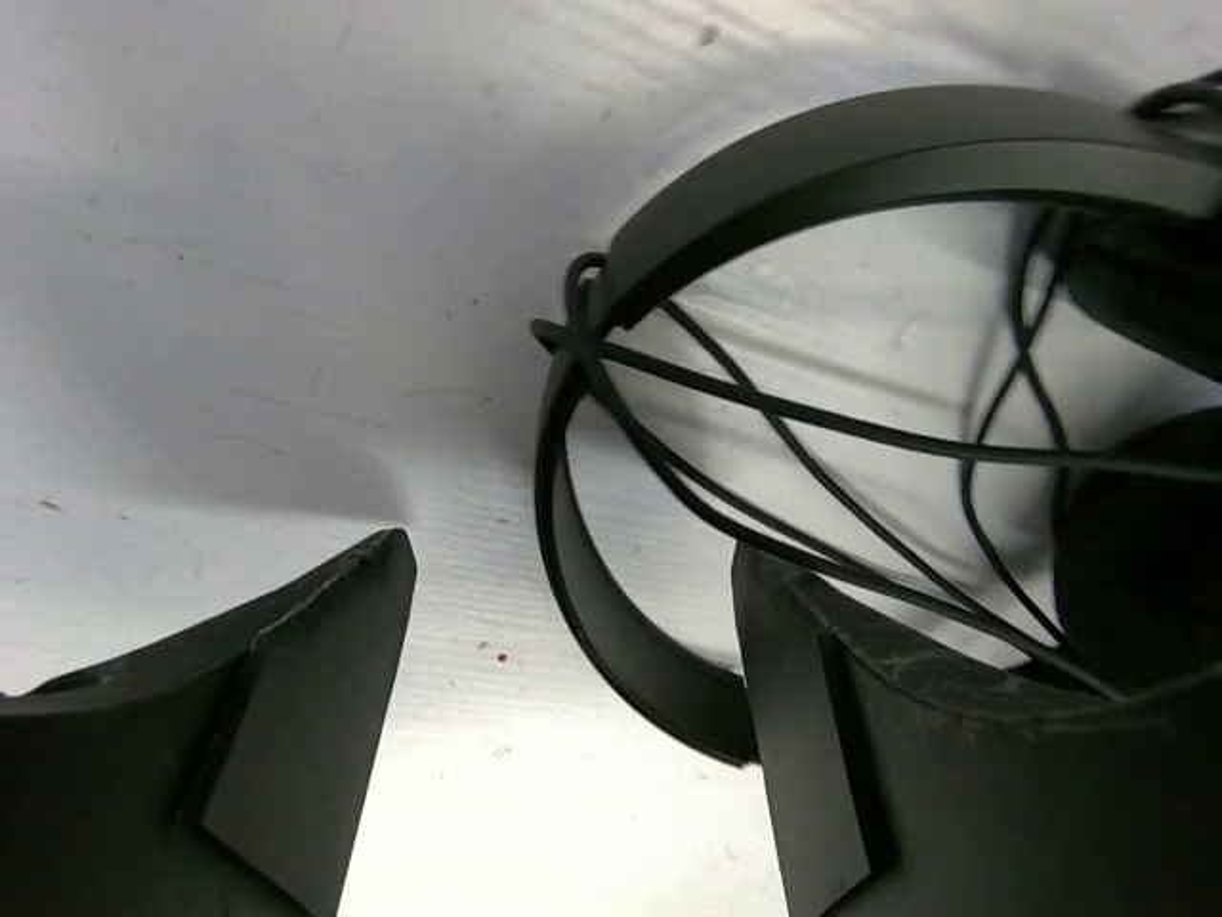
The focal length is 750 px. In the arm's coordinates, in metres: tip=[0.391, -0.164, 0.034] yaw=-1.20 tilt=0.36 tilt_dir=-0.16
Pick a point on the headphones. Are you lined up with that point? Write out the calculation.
Headphones: at (1127, 182)
Spot straight below the gripper: (564, 529)
Offset right in the image ≈ 0.076 m
Offset up in the image ≈ 0.072 m
Image right, in the arm's axes = (cos(yaw), sin(yaw)) = (cos(-1.20), sin(-1.20)) = (0.362, -0.932)
Image up, in the arm's axes = (-sin(yaw), cos(yaw)) = (0.932, 0.362)
Move = offset right * image right + offset up * image up = 0.076 * (0.362, -0.932) + 0.072 * (0.932, 0.362) = (0.095, -0.045) m
Target = tip + move = (0.391, -0.164) + (0.095, -0.045) = (0.486, -0.209) m
Distance to move = sqrt(0.095^2 + (-0.045)^2) = 0.105 m
Lined up (within 0.02 m)? 0.105 >= 0.02, so no
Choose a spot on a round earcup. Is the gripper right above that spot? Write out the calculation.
Round earcup: at (1138, 539)
Spot straight below the gripper: (564, 529)
Offset right in the image ≈ 0.129 m
Offset up in the image ≈ -0.010 m
Image right, in the arm's axes = (cos(yaw), sin(yaw)) = (cos(-1.20), sin(-1.20)) = (0.362, -0.932)
Image up, in the arm's axes = (-sin(yaw), cos(yaw)) = (0.932, 0.362)
Move = offset right * image right + offset up * image up = 0.129 * (0.362, -0.932) + (-0.010) * (0.932, 0.362) = (0.037, -0.124) m
Target = tip + move = (0.391, -0.164) + (0.037, -0.124) = (0.428, -0.288) m
Distance to move = sqrt(0.037^2 + (-0.124)^2) = 0.129 m
Lined up (within 0.02 m)? 0.129 >= 0.02, so no
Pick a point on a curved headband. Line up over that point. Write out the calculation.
Curved headband: at (936, 144)
Spot straight below the gripper: (564, 529)
Offset right in the image ≈ 0.048 m
Offset up in the image ≈ 0.078 m
Image right, in the arm's axes = (cos(yaw), sin(yaw)) = (cos(-1.20), sin(-1.20)) = (0.362, -0.932)
Image up, in the arm's axes = (-sin(yaw), cos(yaw)) = (0.932, 0.362)
Move = offset right * image right + offset up * image up = 0.048 * (0.362, -0.932) + 0.078 * (0.932, 0.362) = (0.090, -0.017) m
Target = tip + move = (0.391, -0.164) + (0.090, -0.017) = (0.481, -0.181) m
Distance to move = sqrt(0.090^2 + (-0.017)^2) = 0.092 m
Already lined up (within 0.02 m)? 0.092 >= 0.02, so no
